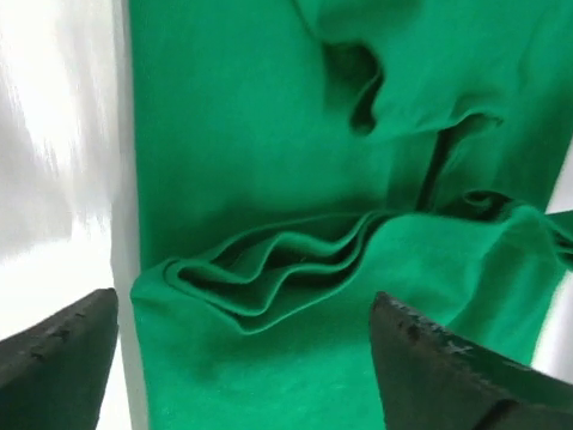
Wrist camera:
<question>Give the depth of the cloth @ column 239, row 308 relative to the camera.</question>
<answer>Approximately 18.0 cm</answer>
<question>Can you confirm the jaws are lined up with the cloth @ column 239, row 308 to within 5 cm?</question>
<answer>Yes</answer>
